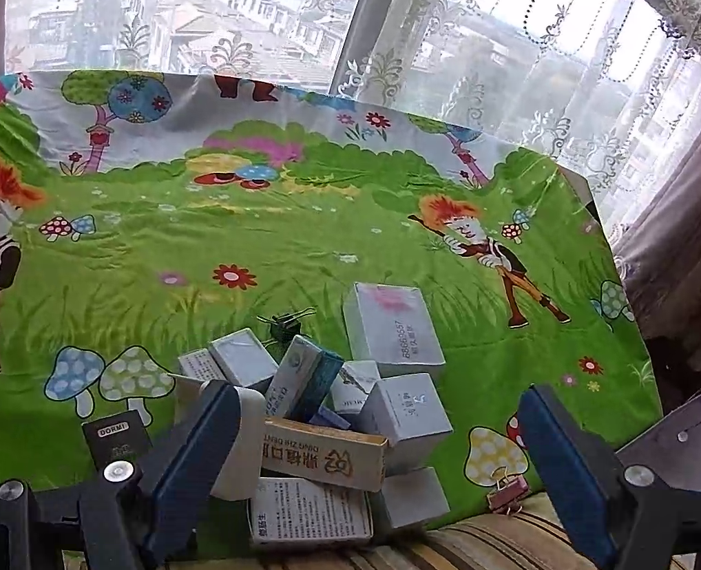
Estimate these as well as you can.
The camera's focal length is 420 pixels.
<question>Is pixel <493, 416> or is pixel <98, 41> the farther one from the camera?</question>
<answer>pixel <98, 41></answer>
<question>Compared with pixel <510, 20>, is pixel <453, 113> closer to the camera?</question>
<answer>No.</answer>
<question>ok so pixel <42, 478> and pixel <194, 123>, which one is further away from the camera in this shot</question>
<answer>pixel <194, 123></answer>
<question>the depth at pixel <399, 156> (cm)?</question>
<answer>65.9</answer>
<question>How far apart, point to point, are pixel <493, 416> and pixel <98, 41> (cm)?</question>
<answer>72.5</answer>
